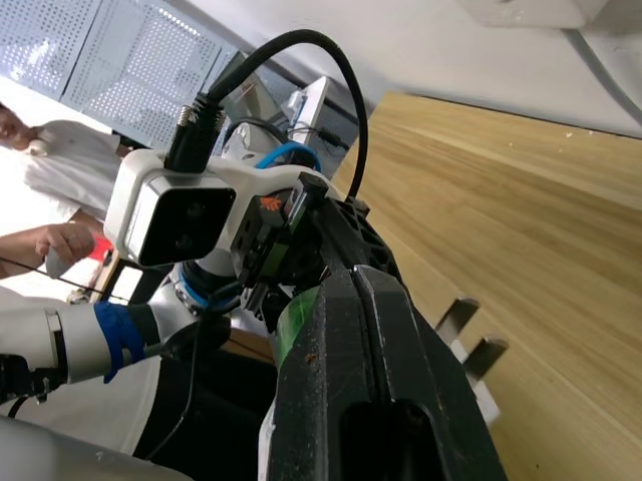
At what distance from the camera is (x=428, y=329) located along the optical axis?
2.85 inches

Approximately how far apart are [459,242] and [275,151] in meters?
0.278

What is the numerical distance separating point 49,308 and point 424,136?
0.483 meters

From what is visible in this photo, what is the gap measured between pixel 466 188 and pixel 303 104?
2.394ft

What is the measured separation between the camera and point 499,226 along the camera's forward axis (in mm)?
400

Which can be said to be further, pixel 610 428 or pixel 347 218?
pixel 610 428

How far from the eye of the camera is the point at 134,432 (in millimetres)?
660

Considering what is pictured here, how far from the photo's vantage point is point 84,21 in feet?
3.807

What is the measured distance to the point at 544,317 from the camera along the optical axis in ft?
1.090

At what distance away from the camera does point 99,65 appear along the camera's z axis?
1.238 m

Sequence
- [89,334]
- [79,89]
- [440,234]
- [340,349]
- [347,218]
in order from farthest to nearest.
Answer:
[79,89]
[440,234]
[89,334]
[347,218]
[340,349]

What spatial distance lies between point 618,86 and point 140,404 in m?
0.782

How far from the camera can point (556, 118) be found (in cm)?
38.8

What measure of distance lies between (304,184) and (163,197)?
0.059 meters

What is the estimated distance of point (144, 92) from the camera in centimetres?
130.9

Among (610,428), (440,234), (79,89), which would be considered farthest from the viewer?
(79,89)

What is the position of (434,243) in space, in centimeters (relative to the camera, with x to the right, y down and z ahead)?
(13.1, 0.3, 46.1)

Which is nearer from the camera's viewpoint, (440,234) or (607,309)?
(607,309)

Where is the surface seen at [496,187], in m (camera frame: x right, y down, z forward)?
(0.185, -0.057, 0.418)

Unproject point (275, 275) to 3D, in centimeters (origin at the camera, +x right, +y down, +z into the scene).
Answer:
(-2.3, 1.7, 18.9)

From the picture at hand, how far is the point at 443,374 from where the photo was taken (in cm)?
6.4

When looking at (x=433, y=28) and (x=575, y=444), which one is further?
(x=433, y=28)

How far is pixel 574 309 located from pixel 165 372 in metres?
0.705
